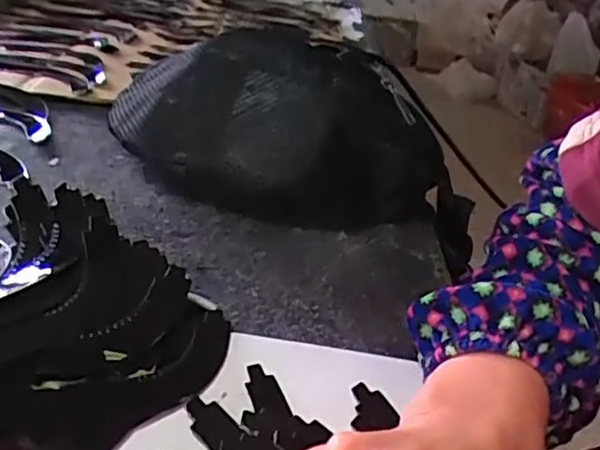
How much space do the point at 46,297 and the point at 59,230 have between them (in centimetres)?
5.6

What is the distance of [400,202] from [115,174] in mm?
219

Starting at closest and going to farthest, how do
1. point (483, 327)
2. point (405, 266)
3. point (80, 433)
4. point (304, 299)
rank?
point (80, 433) → point (483, 327) → point (304, 299) → point (405, 266)

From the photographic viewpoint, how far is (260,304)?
0.360m

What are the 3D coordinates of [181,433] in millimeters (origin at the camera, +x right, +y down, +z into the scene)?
(-51, 90, 267)

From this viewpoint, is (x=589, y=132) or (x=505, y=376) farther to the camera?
(x=589, y=132)

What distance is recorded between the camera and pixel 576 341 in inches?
10.68

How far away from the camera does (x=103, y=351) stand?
0.278 m

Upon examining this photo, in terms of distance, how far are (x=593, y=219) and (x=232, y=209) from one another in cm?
23.4

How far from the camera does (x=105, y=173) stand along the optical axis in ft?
1.532

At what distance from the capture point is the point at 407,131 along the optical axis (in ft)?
1.557

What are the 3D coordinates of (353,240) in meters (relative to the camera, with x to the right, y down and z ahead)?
(0.038, 0.011, 0.443)

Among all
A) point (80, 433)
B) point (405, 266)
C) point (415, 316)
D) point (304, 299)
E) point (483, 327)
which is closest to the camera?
point (80, 433)

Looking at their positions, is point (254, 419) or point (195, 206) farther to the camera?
point (195, 206)

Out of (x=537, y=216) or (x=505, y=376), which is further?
(x=537, y=216)

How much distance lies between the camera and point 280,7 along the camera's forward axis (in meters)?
1.174

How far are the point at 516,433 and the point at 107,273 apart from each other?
0.205 metres

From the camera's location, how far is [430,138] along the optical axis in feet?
1.604

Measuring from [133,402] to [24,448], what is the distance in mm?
47

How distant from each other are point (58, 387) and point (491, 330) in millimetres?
187

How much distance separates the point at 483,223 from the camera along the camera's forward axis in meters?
0.549

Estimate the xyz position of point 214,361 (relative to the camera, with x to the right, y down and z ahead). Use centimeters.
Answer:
(-4.3, 6.8, 31.0)

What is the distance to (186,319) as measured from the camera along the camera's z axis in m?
0.325
